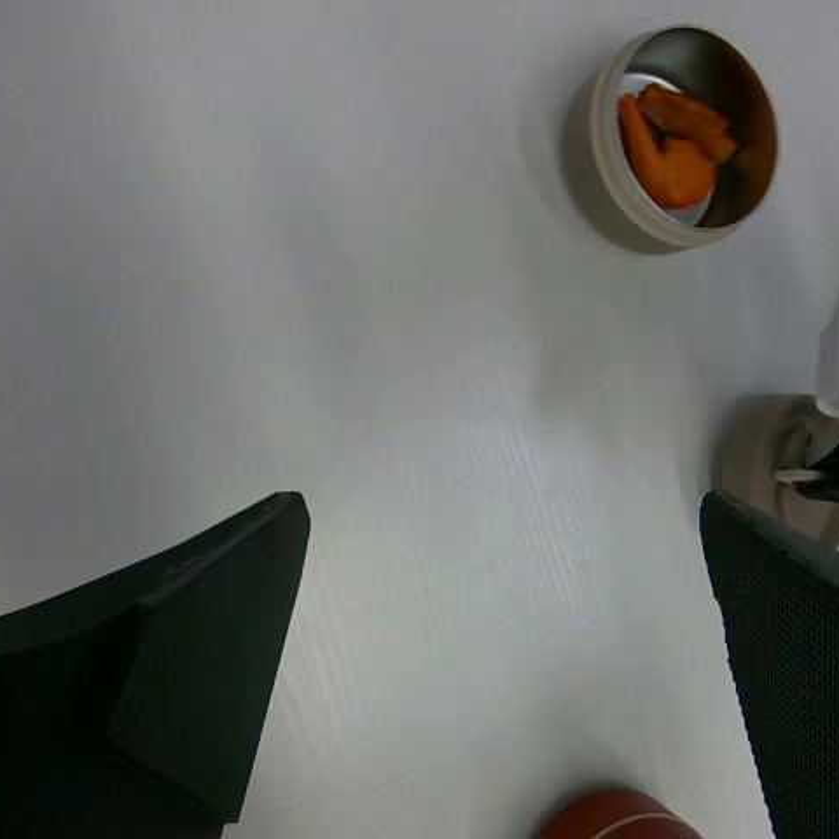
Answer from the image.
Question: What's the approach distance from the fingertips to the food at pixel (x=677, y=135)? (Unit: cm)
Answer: 29.8 centimetres.

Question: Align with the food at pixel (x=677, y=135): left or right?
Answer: Right.

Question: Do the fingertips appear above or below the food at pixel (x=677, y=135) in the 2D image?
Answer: Below.

